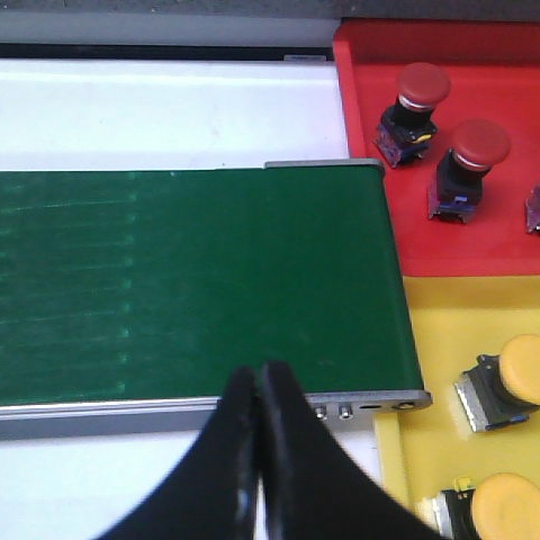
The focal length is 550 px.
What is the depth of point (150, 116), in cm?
47.1
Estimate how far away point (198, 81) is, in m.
0.494
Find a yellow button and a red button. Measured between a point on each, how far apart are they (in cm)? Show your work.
Yellow button: at (536, 366), depth ≈ 29.2 cm
Red button: at (423, 83), depth ≈ 39.0 cm
Difference in the image plane ≈ 18.0 cm
Depth difference = 39.0 - 29.2 = 9.8 cm
Total distance = sqrt(difference in the image plane^2 + depth difference^2) = sqrt(18.0^2 + 9.8^2) = 20.5 cm
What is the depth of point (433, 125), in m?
0.419
